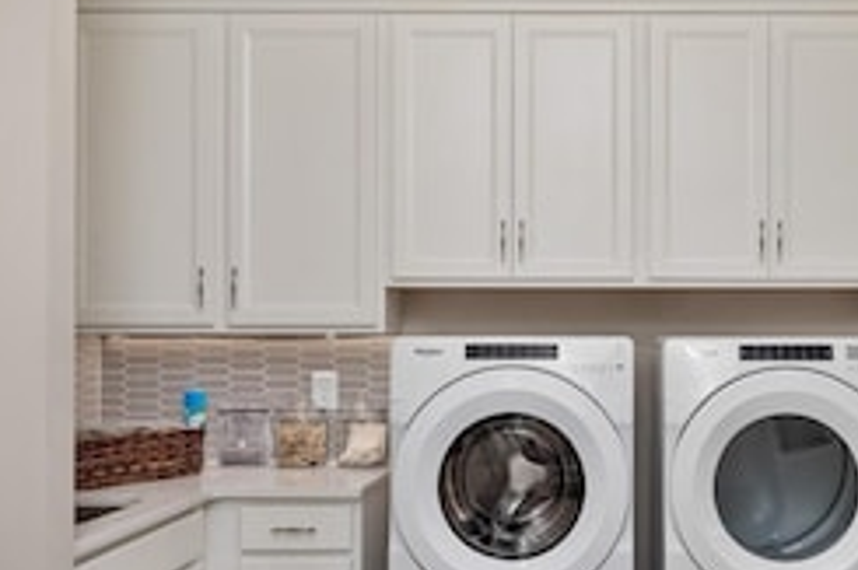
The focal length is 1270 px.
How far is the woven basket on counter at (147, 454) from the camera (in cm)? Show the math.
Opposite edges: (74, 461), (203, 452)
True size: about 36.8 cm
Size in the image = sqrt((203 - 74)^2 + (461 - 452)^2) = 129 px
Distance from the camera = focal length * true size / size in the image = 1270 * 36.8 / 129 = 362.3 cm
